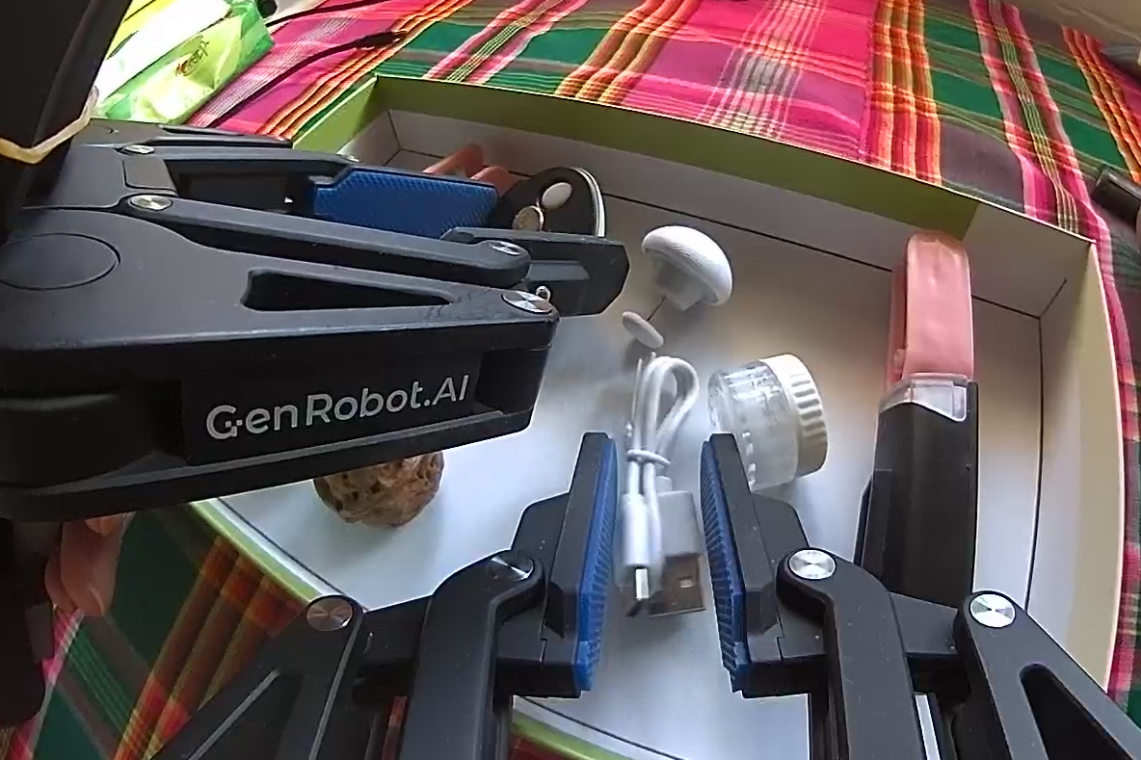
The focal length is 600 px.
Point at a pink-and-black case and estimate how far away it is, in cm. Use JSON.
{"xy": [927, 371], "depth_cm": 12.3}
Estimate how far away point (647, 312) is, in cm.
16.2
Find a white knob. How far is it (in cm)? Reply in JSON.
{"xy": [686, 265], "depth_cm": 14.4}
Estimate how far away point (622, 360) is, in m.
0.15
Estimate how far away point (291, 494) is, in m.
0.13
